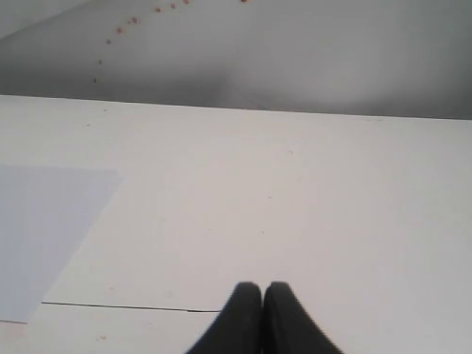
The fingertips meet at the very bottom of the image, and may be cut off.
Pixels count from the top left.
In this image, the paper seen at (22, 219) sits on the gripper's left.
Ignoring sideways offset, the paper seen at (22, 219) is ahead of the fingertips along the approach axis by 0.307 m.
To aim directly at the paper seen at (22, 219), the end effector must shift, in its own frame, down.
